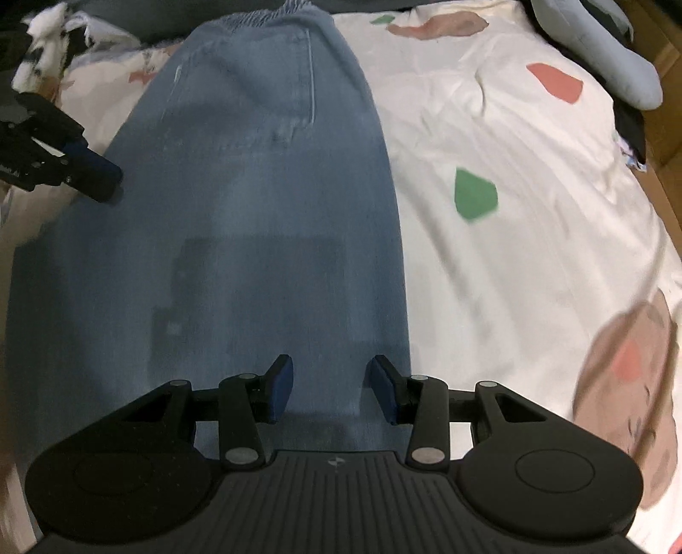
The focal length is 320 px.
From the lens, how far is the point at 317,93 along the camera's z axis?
0.213m

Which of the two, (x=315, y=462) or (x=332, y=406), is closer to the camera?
(x=315, y=462)

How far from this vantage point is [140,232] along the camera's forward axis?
0.617ft

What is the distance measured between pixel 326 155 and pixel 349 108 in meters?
0.050

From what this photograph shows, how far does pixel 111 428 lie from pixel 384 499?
0.062 m

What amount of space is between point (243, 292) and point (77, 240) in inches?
6.64

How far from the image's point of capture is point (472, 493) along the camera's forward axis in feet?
0.145

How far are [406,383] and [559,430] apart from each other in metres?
0.054

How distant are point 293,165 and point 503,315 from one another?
0.161 m

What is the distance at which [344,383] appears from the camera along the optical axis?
0.492 ft

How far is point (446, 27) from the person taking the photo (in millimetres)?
298

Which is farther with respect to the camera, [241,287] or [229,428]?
[241,287]

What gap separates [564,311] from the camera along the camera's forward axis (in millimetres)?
168

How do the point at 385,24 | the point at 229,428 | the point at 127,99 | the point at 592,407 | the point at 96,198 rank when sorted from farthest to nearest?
the point at 385,24 > the point at 127,99 > the point at 96,198 > the point at 592,407 > the point at 229,428

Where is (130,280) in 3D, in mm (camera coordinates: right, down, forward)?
(-136, -6, 173)

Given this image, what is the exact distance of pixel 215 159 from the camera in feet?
0.680

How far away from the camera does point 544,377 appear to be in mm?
153

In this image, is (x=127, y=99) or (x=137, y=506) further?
(x=127, y=99)

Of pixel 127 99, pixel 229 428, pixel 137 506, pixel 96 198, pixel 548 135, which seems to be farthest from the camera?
pixel 127 99

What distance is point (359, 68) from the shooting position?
8.89 inches

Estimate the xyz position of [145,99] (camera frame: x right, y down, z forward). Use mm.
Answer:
(-209, -205, 247)

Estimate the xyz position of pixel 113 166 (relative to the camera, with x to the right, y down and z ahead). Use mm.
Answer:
(-194, -105, 205)

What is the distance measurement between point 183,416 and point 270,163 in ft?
0.576
